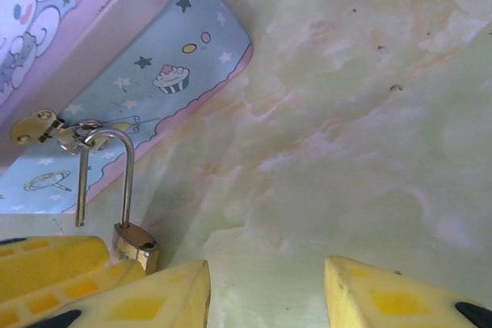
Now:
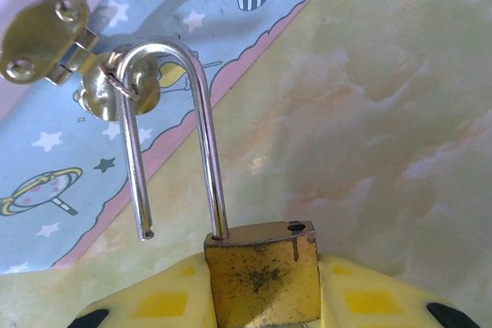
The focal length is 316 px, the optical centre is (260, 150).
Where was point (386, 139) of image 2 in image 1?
[255, 142]
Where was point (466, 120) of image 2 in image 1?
[300, 138]
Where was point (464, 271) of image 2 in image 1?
[273, 231]
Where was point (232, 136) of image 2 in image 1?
[175, 125]
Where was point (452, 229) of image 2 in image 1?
[274, 205]
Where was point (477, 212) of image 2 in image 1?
[289, 198]
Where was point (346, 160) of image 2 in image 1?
[231, 152]
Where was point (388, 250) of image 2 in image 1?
[240, 211]
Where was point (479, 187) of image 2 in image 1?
[295, 182]
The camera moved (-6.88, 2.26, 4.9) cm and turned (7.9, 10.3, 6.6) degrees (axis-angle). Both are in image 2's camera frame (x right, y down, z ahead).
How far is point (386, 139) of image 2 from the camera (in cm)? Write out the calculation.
Match in image 1: (255, 142)
Lens distortion: small
With the camera's turn undone = (255, 142) rotated by (-7.9, -10.3, -6.6) degrees = (199, 190)
Parallax in x = 199 − 386 = -187 px
Pixels from centre = 199 − 260 = -61 px
Depth = (focal length × move right − pixels from centre × move ahead) ÷ parallax = (316 × (-6.88) − (-61) × 4.9) ÷ (-187) = (-2174.08 − (-298.9)) ÷ (-187) = -1875.18 ÷ (-187) = 10.0 cm
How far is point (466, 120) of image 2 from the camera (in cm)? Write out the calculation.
Match in image 1: (300, 138)
Lens distortion: small
With the camera's turn undone = (300, 138) rotated by (-7.9, -10.3, -6.6) degrees = (244, 180)
Parallax in x = 244 − 466 = -222 px
Pixels from centre = 244 − 260 = -16 px
Depth = (focal length × move right − pixels from centre × move ahead) ÷ parallax = (316 × (-6.88) − (-16) × 4.9) ÷ (-222) = (-2174.08 − (-78.4)) ÷ (-222) = -2095.68 ÷ (-222) = 9.4 cm
